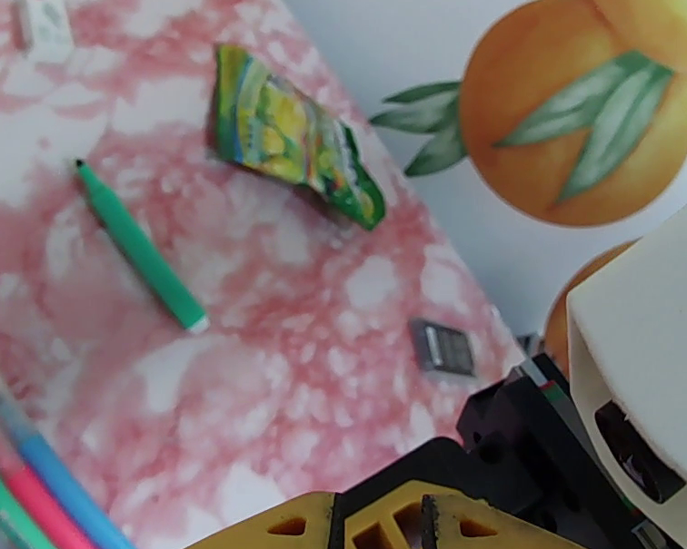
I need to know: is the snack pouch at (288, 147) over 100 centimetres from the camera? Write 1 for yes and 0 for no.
0
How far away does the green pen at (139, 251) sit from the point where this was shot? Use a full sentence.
Measured from the camera, the green pen at (139, 251) is 33.5 centimetres away.
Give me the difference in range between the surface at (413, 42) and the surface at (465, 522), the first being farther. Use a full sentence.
The camera's distance to the surface at (413, 42) is greater than its distance to the surface at (465, 522) by 57.3 centimetres.
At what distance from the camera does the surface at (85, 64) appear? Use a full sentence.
In this image, the depth of the surface at (85, 64) is roughly 36.6 centimetres.
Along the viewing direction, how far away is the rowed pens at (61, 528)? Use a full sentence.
From the look of it, the rowed pens at (61, 528) are 22.8 centimetres from the camera.
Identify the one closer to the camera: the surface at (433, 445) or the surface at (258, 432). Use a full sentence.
Between the surface at (433, 445) and the surface at (258, 432), the one closer to the camera is the surface at (433, 445).
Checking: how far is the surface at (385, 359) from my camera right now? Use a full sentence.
The camera's distance to the surface at (385, 359) comes out to 48.8 centimetres.
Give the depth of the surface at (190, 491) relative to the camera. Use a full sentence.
The depth of the surface at (190, 491) is 30.4 centimetres.
